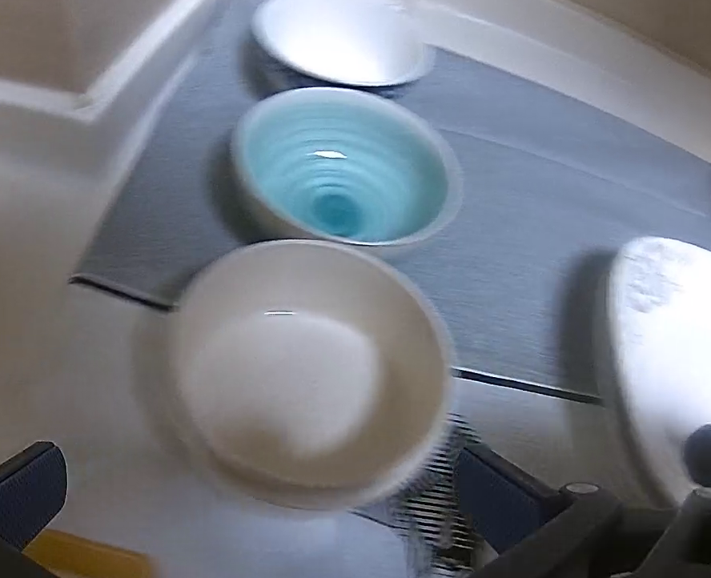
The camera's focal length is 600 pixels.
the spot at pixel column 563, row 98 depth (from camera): 0.478 meters
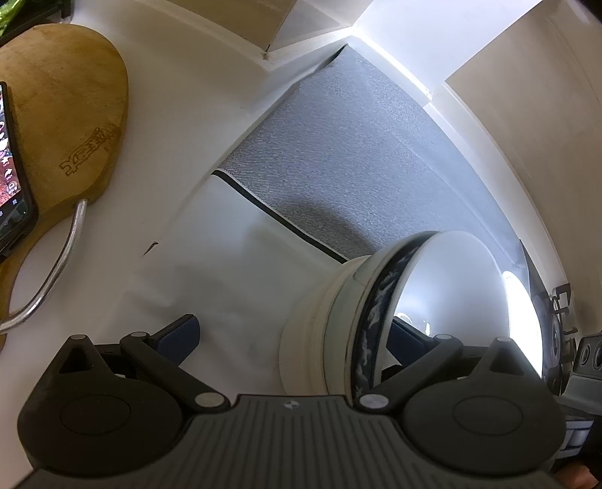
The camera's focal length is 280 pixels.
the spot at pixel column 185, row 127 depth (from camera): 0.153 meters
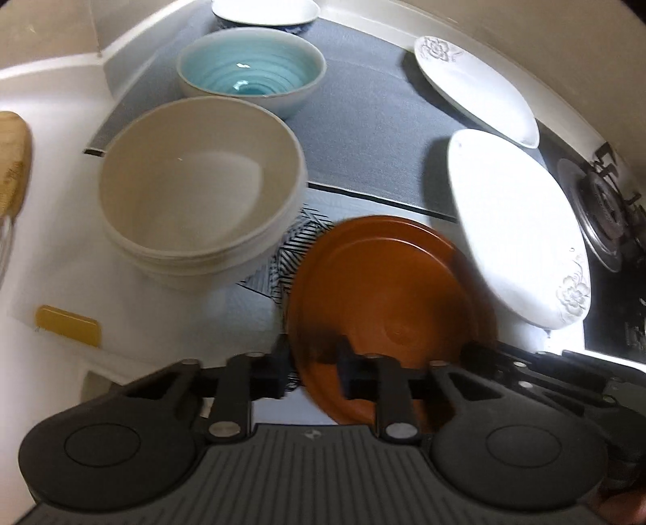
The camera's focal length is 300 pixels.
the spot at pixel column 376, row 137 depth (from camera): 0.253 meters
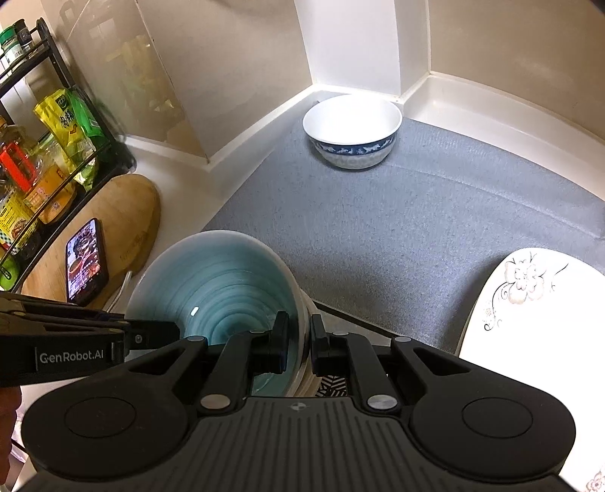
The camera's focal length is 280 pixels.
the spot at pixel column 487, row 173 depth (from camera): 0.278 meters
